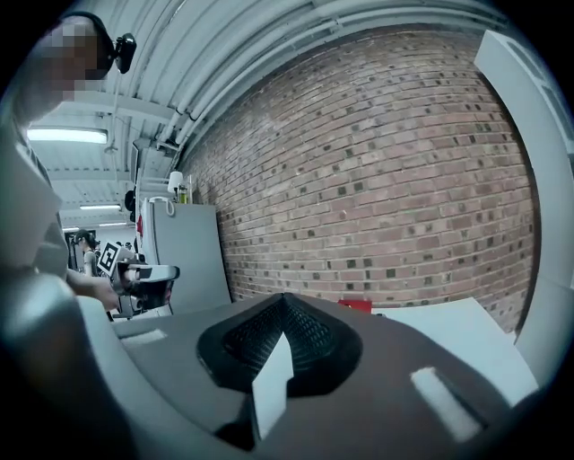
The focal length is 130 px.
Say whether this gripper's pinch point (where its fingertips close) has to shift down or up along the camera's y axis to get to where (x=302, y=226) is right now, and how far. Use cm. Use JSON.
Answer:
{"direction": "up", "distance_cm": 6.2}

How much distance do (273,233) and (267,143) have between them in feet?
1.987

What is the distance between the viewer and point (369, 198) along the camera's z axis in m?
0.551

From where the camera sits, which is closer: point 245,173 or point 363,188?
point 363,188

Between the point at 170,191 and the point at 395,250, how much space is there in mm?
1670

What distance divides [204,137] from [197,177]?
1.633 ft

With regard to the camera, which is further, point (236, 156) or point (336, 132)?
point (236, 156)

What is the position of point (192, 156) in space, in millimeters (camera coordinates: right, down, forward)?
(-1310, -986, 1514)

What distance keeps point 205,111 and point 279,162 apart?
1.077 m

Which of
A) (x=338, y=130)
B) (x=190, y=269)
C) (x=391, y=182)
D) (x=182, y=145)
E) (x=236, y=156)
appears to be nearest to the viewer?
(x=391, y=182)

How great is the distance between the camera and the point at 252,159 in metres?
0.904

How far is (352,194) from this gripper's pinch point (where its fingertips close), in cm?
61.2

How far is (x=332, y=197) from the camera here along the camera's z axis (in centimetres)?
64.1

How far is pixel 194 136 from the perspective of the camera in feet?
4.881

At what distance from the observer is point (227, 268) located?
116.2 centimetres

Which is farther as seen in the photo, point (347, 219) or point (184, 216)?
point (184, 216)

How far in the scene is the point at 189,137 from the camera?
153.3cm

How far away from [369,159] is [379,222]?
0.292 metres

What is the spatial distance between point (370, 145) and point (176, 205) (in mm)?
1228

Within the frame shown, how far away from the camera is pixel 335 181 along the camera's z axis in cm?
62.5

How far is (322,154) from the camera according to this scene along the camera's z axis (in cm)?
64.4

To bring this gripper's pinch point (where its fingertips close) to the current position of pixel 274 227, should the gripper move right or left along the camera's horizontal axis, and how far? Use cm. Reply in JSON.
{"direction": "left", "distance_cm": 7.2}

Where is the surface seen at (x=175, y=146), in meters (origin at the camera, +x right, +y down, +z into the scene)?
(-1.487, -1.080, 1.328)

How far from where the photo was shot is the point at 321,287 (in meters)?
0.702

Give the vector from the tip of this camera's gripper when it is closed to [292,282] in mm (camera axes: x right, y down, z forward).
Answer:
(39, 278, 691)

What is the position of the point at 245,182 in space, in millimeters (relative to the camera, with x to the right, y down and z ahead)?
(-314, -339, 955)

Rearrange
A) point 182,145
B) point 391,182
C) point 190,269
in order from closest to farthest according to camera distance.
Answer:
point 391,182 < point 190,269 < point 182,145
